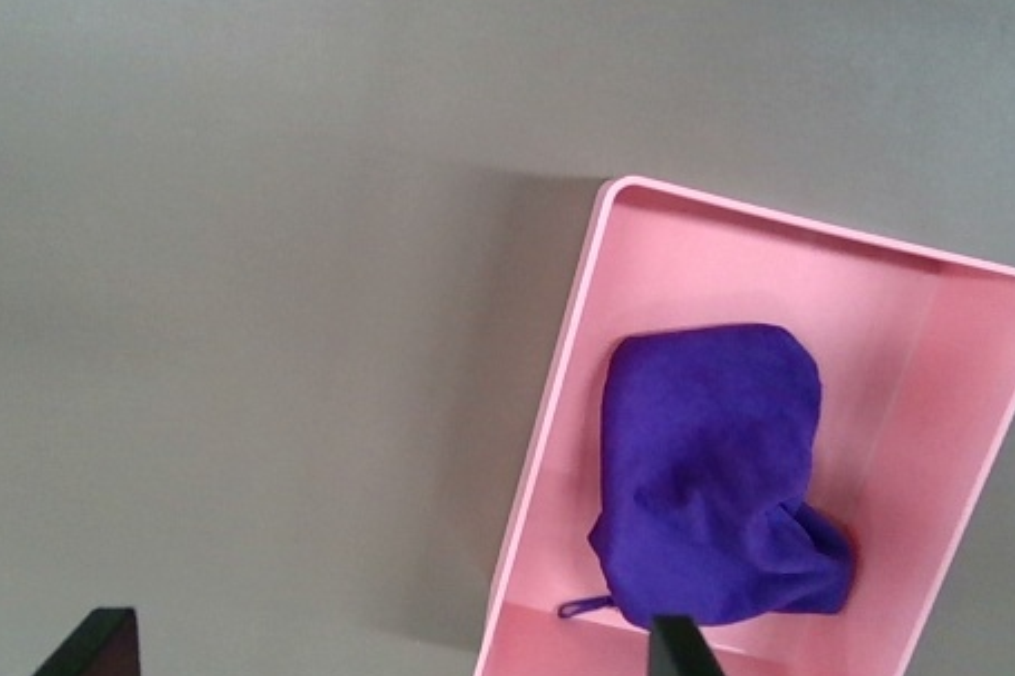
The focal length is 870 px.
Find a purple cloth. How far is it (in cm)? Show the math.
Pixel: (706, 532)
Opposite edges: (698, 331), (728, 621)
Size in the image = sqrt((728 - 698)**2 + (621 - 331)**2) = 292 px
Physical size ~ 19.8 cm
Distance from the camera = focal length * physical size / size in the image = 870 * 19.8 / 292 = 59.0 cm
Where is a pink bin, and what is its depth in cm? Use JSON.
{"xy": [924, 338], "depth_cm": 54.3}
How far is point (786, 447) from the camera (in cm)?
55.3
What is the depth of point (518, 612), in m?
0.60
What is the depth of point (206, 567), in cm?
61.1
